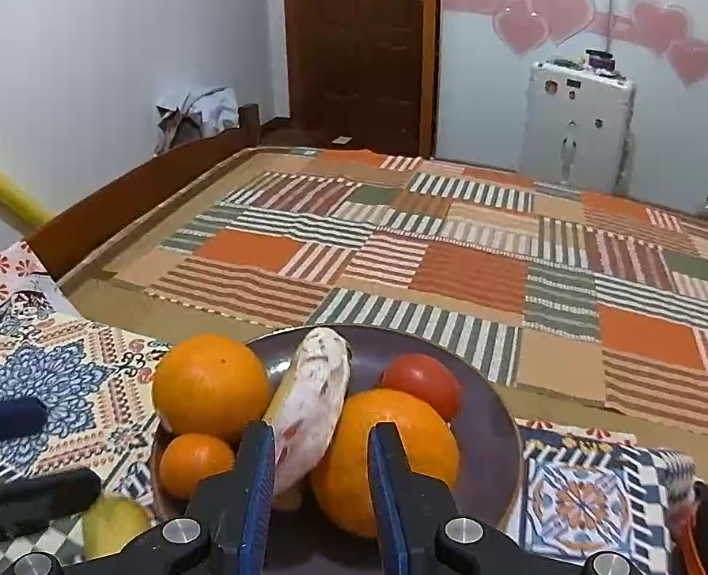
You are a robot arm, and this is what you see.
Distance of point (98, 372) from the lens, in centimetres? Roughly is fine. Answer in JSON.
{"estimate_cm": 32}
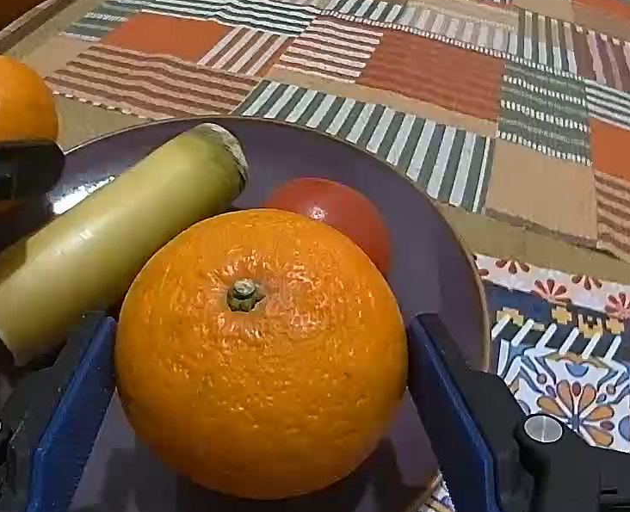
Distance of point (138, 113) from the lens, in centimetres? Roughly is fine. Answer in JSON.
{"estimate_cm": 58}
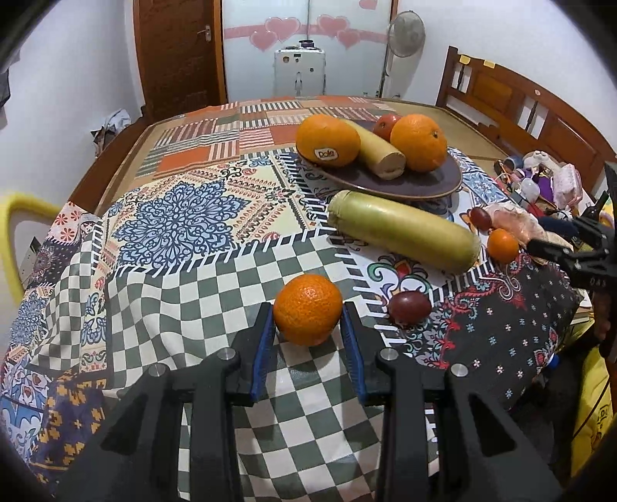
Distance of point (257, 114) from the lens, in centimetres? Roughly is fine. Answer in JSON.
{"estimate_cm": 88}
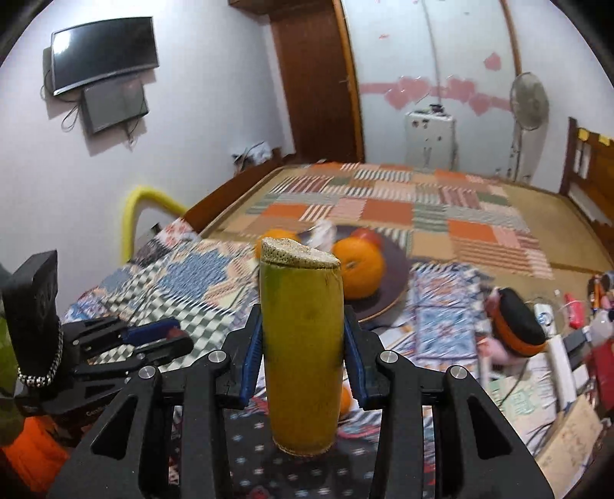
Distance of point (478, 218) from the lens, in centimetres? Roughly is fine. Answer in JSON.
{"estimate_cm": 67}
